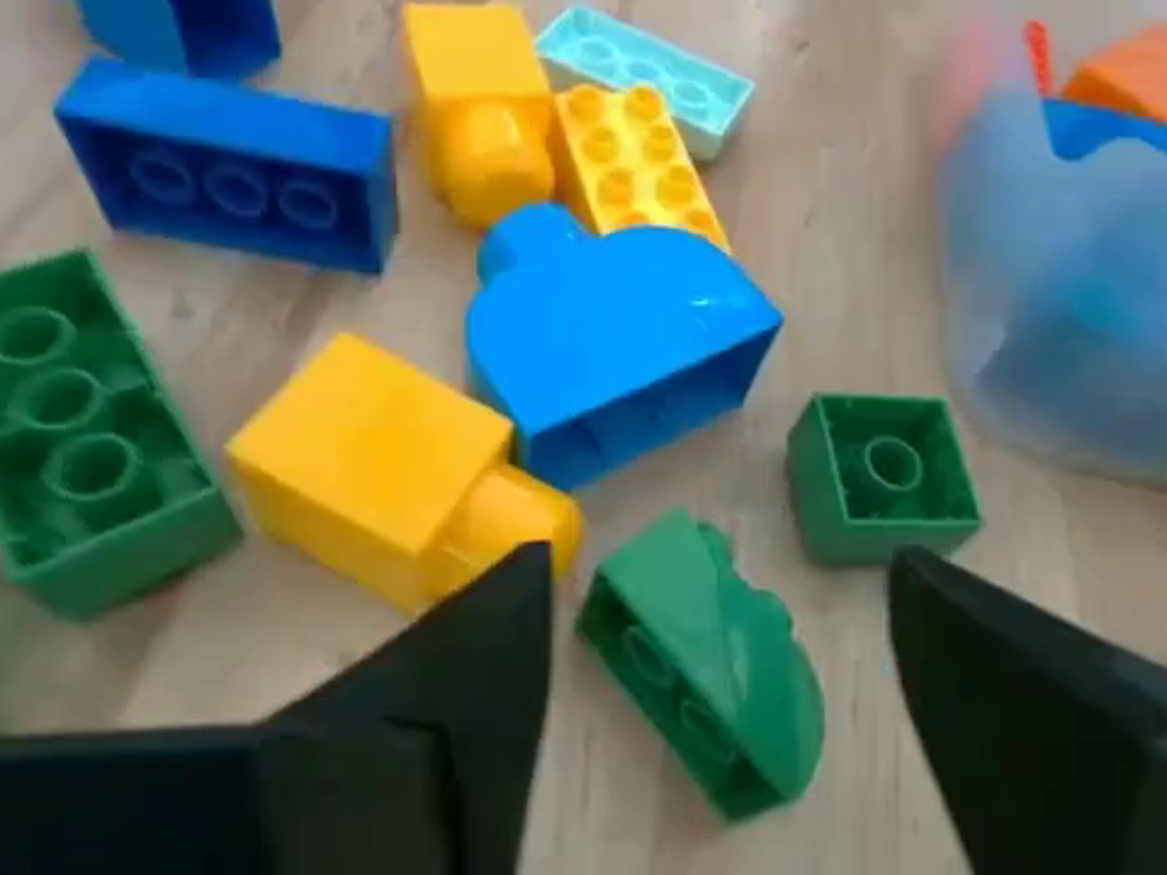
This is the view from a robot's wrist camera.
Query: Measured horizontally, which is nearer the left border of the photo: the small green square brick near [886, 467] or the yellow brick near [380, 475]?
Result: the yellow brick
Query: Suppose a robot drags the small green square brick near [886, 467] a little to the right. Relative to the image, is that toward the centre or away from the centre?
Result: away from the centre
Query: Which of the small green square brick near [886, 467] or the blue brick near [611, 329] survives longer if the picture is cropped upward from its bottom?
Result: the blue brick
